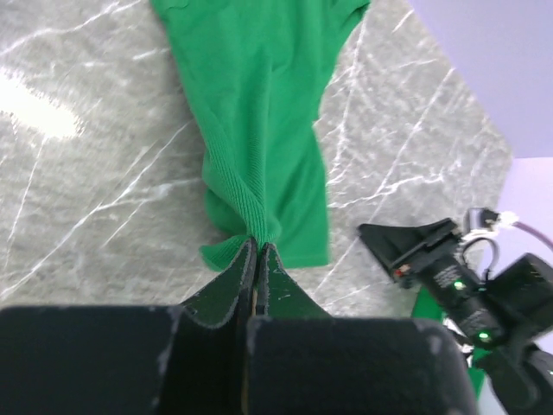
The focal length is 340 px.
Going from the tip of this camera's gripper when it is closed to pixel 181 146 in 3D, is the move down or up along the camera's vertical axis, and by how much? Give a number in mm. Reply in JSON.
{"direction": "up", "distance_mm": 85}

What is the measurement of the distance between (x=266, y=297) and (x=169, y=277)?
30.7cm

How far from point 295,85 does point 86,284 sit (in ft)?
1.058

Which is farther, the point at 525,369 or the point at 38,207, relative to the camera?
the point at 525,369

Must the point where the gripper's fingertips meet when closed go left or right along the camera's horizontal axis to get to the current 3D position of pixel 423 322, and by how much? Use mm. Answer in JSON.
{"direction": "right", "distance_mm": 21}

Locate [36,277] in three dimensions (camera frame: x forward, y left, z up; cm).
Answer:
(30.0, 21.4, -6.0)

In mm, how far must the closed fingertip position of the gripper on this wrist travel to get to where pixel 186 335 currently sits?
109

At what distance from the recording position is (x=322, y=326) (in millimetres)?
33

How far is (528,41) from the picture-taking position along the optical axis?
0.528 m

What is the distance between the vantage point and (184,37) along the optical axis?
0.341 m

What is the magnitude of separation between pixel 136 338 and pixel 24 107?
1.101ft

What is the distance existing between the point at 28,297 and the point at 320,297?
0.352 metres

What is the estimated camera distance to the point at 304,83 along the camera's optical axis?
42.6cm

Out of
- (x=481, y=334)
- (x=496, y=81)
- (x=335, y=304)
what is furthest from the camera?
(x=496, y=81)

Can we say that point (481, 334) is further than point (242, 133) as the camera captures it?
Yes

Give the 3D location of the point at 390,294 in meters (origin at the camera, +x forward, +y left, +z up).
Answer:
(0.587, -0.200, -0.147)

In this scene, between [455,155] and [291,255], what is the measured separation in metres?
0.432

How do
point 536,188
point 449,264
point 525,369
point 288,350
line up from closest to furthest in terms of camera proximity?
point 288,350 < point 525,369 < point 449,264 < point 536,188

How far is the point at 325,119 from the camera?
0.468m

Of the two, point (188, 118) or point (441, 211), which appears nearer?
point (188, 118)

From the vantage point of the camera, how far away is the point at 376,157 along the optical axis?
533 mm

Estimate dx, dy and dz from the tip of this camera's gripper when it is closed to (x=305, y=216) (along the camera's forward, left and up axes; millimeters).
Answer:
(309, -47, 8)

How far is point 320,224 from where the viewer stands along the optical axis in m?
0.473

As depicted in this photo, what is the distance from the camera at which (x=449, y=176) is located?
2.163ft

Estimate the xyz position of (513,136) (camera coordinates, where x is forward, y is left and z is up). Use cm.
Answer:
(75.2, -53.6, 16.5)

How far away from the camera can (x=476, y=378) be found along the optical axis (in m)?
0.667

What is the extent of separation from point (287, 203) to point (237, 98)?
0.147 m
